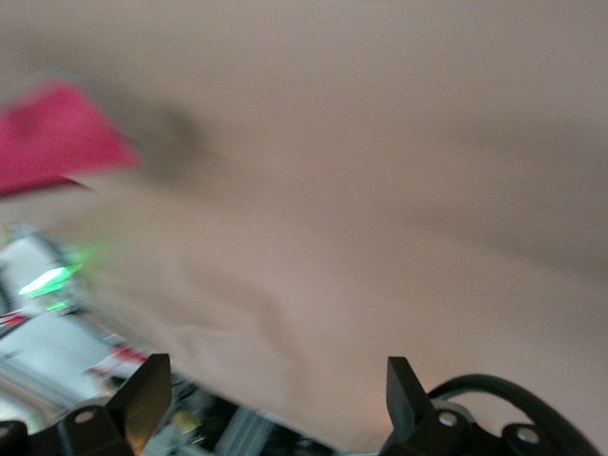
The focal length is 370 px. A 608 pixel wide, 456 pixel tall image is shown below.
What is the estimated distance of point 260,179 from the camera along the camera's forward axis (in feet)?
1.893

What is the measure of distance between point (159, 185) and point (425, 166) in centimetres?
46.1

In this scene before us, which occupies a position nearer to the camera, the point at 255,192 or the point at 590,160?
the point at 590,160

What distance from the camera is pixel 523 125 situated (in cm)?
41.2

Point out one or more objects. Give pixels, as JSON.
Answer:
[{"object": "towel", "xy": [57, 133]}]

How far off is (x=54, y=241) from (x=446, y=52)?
36.49 inches

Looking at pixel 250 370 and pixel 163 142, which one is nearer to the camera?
pixel 163 142

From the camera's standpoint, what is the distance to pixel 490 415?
623mm

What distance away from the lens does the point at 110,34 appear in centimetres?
55.7

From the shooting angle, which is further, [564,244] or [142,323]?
[142,323]

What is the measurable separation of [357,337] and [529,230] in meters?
0.334

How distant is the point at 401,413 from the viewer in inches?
4.95

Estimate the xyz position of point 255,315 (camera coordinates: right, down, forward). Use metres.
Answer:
(-0.102, 0.172, 0.731)

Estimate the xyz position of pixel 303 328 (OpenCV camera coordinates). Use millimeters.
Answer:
(-6, 187, 696)

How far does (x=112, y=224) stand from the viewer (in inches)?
30.17

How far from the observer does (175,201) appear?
668 millimetres

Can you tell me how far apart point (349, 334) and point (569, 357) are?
331mm

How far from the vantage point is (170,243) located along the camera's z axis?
72.5 centimetres
